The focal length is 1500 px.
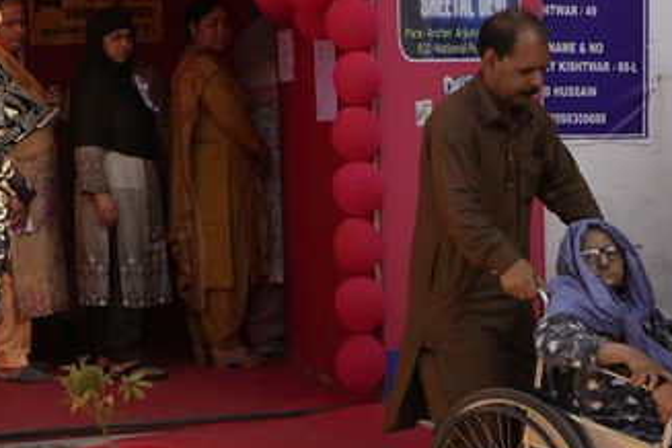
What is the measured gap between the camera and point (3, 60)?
21.8ft

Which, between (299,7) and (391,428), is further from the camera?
(299,7)

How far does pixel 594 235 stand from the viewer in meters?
4.38

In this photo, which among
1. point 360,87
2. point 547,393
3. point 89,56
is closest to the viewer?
point 547,393

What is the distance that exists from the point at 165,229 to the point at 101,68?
910 mm

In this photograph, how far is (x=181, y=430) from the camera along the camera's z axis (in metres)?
6.16

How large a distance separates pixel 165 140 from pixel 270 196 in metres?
0.59

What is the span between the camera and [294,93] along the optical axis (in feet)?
23.8

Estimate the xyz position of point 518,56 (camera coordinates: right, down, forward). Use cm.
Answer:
(56, -51, 456)

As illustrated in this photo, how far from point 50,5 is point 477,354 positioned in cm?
482

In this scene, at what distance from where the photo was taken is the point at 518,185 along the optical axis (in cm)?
489

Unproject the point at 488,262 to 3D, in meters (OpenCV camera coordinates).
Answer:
(0.46, 0.11, 4.50)

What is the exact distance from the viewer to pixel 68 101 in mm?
7413

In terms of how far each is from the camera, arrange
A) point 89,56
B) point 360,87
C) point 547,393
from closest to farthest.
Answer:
point 547,393 → point 360,87 → point 89,56

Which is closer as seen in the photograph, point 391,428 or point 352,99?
point 391,428

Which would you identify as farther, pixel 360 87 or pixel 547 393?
pixel 360 87

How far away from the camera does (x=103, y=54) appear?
7141mm

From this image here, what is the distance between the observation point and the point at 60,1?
8811 mm

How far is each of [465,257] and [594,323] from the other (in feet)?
2.04

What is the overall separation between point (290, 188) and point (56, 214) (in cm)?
112

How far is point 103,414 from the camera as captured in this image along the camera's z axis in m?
5.57

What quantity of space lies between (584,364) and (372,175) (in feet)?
7.01

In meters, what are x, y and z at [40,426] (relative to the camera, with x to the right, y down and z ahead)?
(-1.18, 0.81, 6.16)
